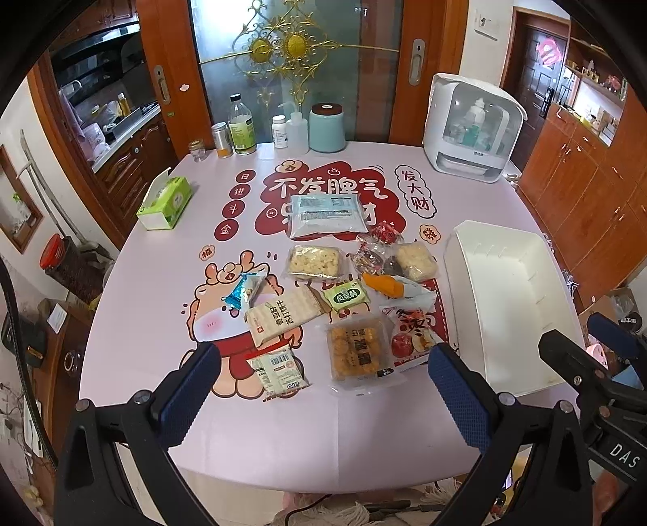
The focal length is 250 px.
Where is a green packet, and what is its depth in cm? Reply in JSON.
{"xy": [347, 294], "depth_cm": 39.6}
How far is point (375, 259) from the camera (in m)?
0.413
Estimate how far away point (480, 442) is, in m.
0.056
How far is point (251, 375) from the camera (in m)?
0.341
